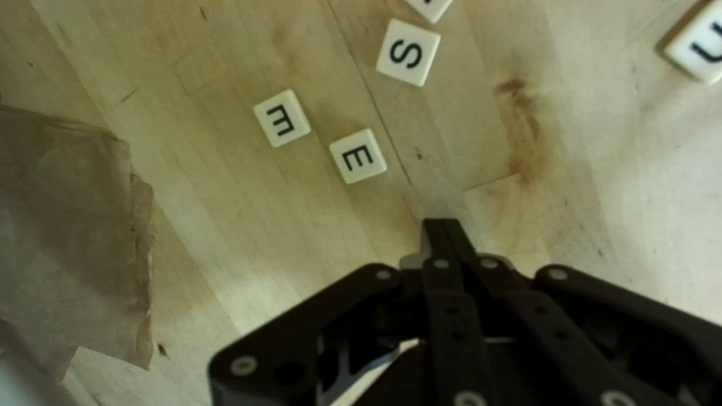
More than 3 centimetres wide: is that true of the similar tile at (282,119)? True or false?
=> false
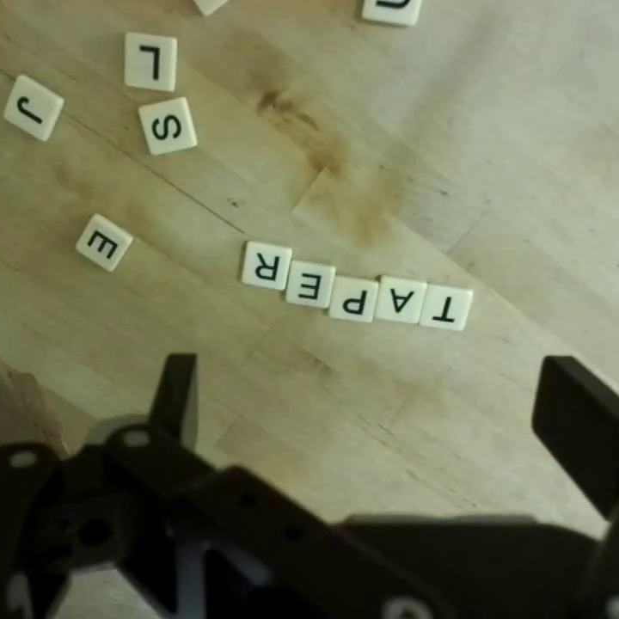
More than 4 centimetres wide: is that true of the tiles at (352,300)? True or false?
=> false
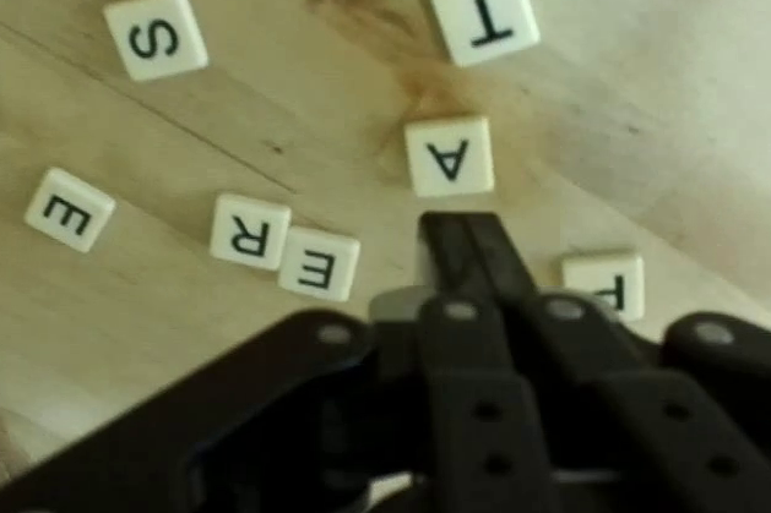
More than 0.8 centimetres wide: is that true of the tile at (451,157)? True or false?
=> true
